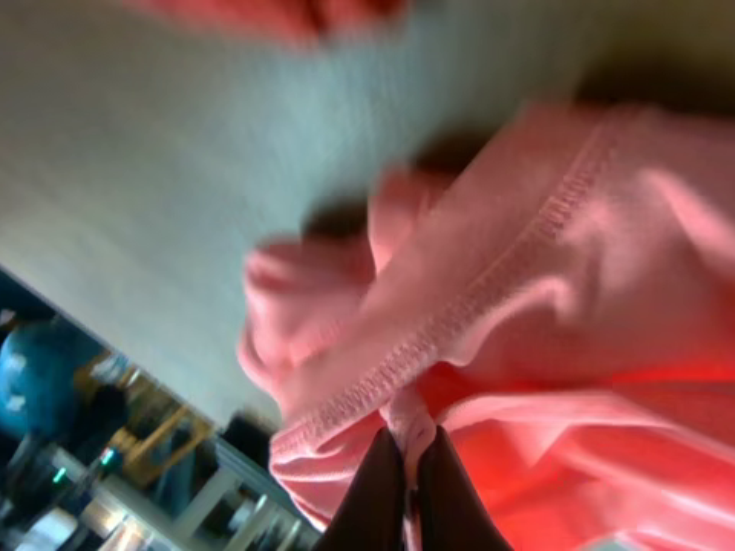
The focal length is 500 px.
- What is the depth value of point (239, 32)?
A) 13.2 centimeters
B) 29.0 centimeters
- A) 13.2 centimeters
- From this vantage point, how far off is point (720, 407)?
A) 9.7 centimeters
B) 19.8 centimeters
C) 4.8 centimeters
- A) 9.7 centimeters
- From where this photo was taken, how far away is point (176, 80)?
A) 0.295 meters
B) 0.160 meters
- B) 0.160 meters
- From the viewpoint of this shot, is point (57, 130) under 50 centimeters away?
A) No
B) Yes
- B) Yes
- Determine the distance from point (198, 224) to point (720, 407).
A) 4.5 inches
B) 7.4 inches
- B) 7.4 inches
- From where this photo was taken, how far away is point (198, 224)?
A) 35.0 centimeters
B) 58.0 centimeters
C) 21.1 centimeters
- C) 21.1 centimeters
